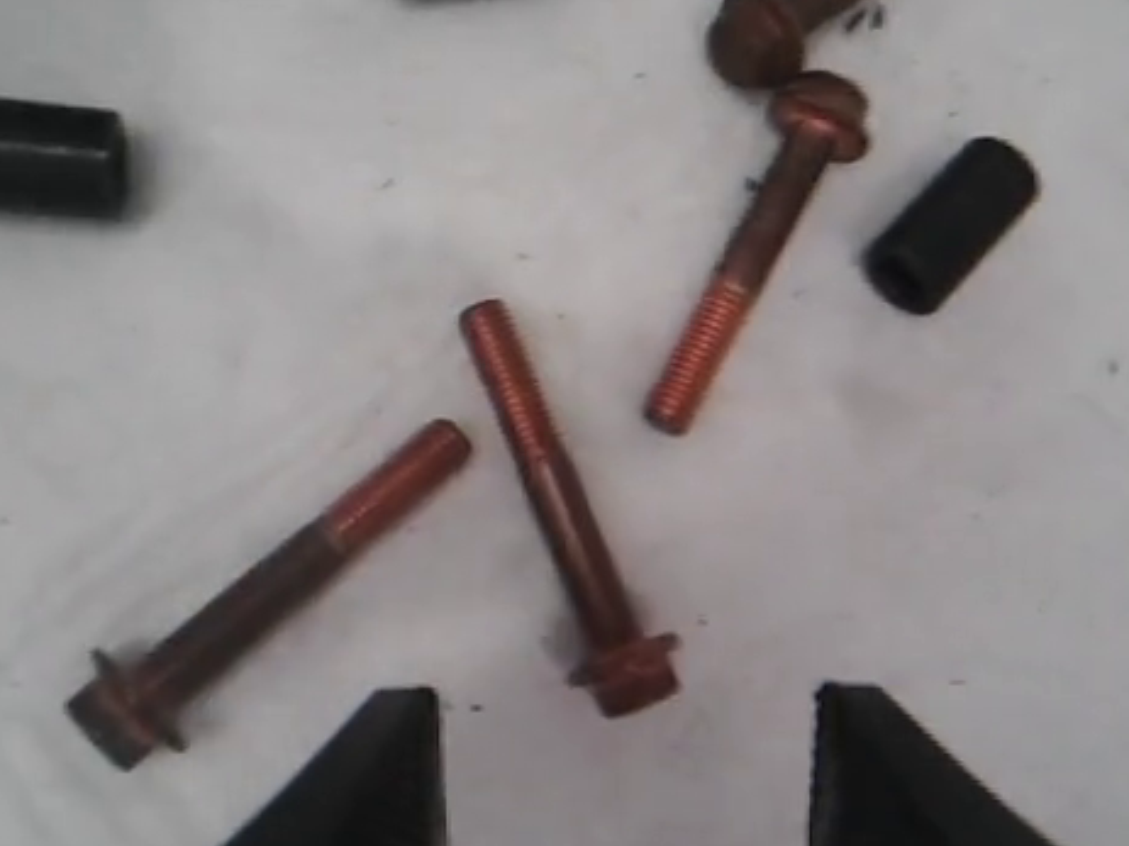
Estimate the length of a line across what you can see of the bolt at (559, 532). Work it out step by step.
True size ≈ 6.7 cm
Edge pixels: (473, 364), (649, 706)
Size in the image = √((649 − 473)² + (706 − 364)²) = 385 px
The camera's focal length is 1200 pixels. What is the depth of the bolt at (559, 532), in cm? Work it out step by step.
Distance = focal length × true size / size in the image = 1200 × 6.7 / 385 = 20.9 cm
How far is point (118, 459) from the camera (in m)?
0.196
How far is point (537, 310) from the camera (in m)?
0.218
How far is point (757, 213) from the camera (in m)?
0.225
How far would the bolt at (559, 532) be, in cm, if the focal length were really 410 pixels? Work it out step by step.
Distance = focal length × true size / size in the image = 410 × 6.7 / 385 = 7.1 cm
